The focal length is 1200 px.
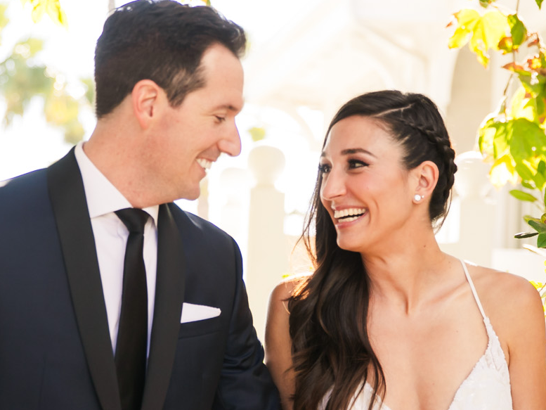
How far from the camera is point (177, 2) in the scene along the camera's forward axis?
2.73 meters

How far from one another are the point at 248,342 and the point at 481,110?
907cm

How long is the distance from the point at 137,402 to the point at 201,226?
0.51 metres

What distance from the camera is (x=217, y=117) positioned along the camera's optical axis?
265 cm

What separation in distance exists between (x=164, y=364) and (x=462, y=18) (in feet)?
5.19

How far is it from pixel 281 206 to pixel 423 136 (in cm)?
330

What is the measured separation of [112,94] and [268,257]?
3692mm

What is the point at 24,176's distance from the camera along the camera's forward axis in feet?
8.65

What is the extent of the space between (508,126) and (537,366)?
2.46 feet

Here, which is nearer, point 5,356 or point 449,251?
point 5,356

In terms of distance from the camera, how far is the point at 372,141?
9.79 feet

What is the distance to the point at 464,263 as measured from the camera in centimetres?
306

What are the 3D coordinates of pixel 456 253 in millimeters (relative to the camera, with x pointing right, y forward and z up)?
(983, 6449, -262)

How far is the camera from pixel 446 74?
10.6 m

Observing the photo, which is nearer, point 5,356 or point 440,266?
point 5,356

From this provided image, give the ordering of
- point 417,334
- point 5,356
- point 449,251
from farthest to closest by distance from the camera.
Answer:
point 449,251
point 417,334
point 5,356

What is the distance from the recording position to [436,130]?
10.1ft

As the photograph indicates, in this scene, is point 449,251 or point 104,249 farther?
point 449,251

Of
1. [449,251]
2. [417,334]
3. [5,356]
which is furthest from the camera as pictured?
[449,251]

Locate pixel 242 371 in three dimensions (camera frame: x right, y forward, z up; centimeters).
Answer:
(-7, 277, -39)

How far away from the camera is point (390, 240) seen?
303 centimetres

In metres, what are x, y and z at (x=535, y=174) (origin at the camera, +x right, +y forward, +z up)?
(0.72, 3.31, 0.08)

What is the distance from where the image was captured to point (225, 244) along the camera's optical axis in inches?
111
